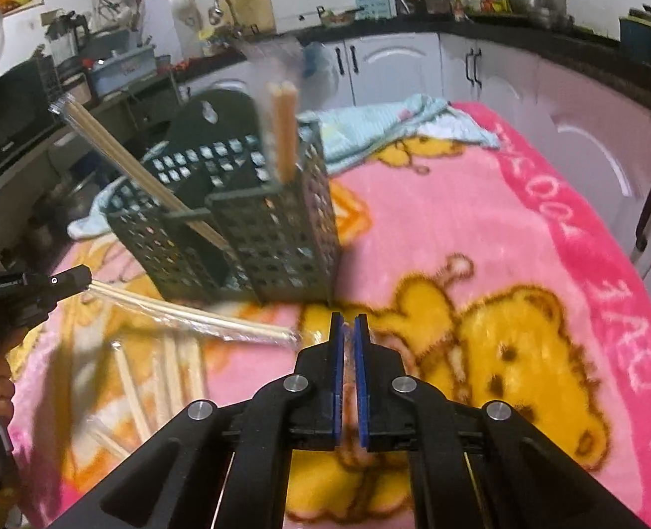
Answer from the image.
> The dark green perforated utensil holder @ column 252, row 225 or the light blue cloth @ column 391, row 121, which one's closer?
The dark green perforated utensil holder
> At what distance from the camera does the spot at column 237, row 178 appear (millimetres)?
210 millimetres
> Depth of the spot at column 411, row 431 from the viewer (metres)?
0.065 metres
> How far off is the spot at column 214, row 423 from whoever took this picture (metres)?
0.066 metres
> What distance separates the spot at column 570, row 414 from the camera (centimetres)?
12.6 centimetres
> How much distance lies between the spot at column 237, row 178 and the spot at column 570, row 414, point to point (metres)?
0.278 metres
